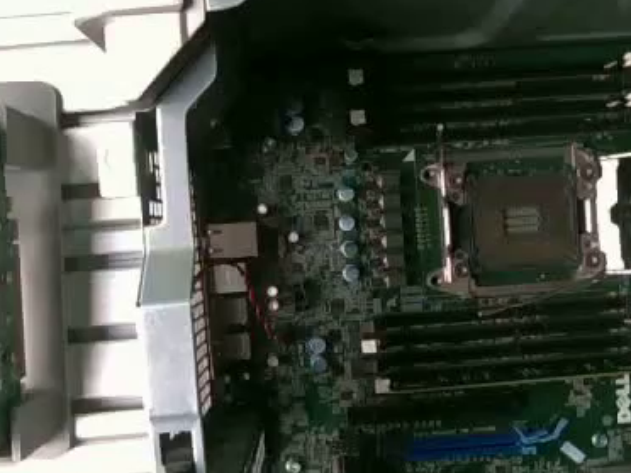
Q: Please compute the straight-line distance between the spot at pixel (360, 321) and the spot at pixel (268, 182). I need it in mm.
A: 88 millimetres
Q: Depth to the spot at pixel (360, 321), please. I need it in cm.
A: 35.1 centimetres
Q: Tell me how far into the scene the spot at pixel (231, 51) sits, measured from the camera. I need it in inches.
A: 9.8 inches
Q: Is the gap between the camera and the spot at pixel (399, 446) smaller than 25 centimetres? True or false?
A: false
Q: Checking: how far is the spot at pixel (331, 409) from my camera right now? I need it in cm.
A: 35.2 centimetres
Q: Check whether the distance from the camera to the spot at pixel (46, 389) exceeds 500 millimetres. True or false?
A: false
